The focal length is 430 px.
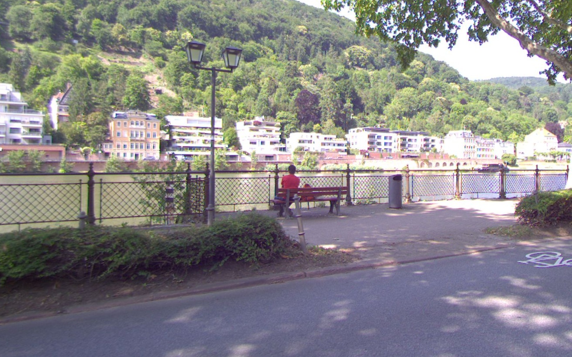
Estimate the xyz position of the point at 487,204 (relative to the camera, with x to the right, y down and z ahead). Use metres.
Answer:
(6.29, 0.78, 12.86)

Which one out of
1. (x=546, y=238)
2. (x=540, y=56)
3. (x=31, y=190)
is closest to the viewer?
(x=546, y=238)

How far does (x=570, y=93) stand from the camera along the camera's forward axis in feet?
42.0

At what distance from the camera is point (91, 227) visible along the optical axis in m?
8.97

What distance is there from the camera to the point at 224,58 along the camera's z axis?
371 inches

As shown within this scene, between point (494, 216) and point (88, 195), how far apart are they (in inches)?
357

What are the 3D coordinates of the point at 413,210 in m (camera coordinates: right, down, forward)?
(3.52, 0.86, 11.63)

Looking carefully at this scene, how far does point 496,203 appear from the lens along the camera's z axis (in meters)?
12.9

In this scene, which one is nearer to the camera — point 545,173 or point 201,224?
point 201,224

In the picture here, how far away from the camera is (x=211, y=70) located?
9421 mm

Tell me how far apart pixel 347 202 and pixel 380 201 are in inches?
44.6

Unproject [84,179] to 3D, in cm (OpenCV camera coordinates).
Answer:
(-388, 0, 897)

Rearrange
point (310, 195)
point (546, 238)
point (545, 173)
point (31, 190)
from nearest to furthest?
point (546, 238)
point (31, 190)
point (310, 195)
point (545, 173)

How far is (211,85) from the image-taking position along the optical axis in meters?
9.48

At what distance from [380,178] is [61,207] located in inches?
364

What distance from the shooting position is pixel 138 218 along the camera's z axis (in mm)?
10462

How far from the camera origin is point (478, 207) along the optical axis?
12.1 m

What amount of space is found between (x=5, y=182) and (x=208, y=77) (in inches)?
161

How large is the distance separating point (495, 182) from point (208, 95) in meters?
12.3

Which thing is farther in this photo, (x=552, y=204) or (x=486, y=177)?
(x=486, y=177)

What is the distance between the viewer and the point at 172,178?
31.9ft

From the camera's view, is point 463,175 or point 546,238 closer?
point 546,238

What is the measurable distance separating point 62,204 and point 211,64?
391 centimetres
